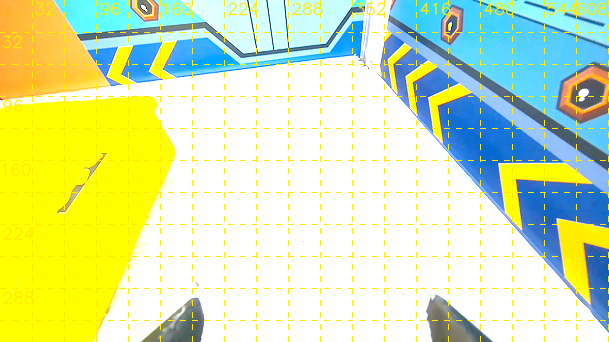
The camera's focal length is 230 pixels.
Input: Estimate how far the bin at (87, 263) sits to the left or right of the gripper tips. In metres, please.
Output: Left: 0.175m
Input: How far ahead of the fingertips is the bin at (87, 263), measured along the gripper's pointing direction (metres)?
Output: Approx. 0.070m
